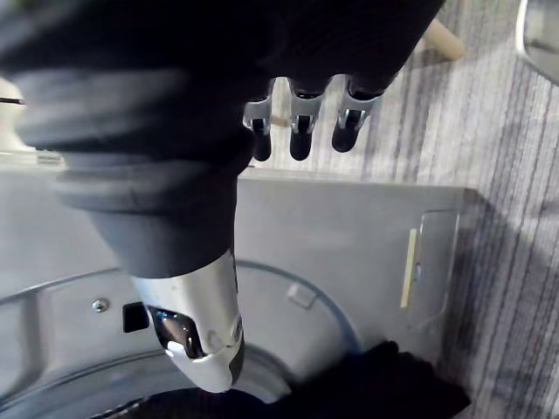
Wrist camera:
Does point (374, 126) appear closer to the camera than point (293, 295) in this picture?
No.
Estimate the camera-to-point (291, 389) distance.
226 mm.
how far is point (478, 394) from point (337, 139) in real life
440 mm.
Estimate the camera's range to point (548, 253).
305 mm.
